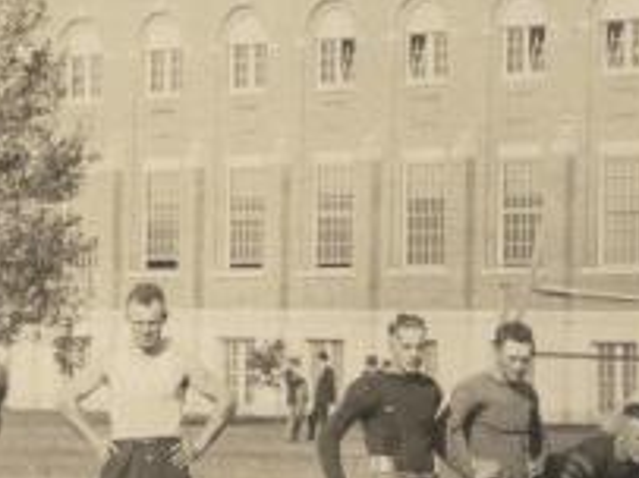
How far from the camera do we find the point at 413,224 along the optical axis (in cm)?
7456

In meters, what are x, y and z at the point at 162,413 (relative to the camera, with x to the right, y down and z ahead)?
(-0.87, 0.96, 17.03)

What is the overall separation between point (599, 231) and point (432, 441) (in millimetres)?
54488

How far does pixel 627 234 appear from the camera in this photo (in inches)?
2785

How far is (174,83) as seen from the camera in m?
79.2

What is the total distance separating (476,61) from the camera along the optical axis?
73170 millimetres

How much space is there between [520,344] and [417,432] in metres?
0.75

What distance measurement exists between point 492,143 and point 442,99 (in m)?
1.84

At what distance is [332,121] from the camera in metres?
76.1

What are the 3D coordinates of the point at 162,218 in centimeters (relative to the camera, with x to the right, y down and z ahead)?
(-405, -52, 7961)

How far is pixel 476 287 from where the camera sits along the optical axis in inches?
2868

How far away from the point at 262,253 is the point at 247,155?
100 inches

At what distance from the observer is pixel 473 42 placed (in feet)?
240

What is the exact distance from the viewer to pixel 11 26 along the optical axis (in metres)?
61.5

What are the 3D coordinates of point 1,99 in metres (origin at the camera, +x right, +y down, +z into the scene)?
(-6.29, -2.77, 61.31)

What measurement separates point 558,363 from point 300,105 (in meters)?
10.9

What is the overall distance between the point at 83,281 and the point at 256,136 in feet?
19.3

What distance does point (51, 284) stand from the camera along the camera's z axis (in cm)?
6389
